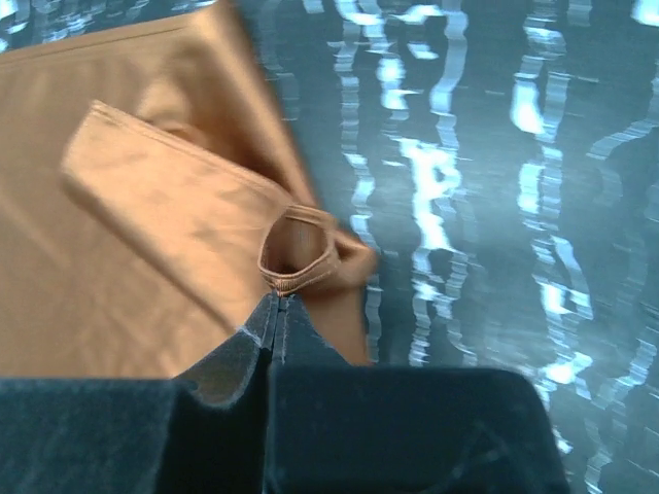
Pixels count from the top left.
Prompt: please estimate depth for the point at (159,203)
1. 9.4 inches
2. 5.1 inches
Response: 1

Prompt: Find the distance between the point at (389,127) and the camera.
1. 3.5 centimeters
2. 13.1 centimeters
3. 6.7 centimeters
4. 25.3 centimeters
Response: 4

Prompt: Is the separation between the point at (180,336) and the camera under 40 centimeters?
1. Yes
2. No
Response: 1

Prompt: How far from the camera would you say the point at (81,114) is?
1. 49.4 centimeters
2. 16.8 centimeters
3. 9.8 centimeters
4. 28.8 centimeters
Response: 4

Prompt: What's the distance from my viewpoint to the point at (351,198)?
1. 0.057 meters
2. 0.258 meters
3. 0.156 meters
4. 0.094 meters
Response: 2

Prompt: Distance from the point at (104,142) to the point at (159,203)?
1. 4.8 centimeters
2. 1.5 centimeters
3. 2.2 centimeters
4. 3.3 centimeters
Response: 1

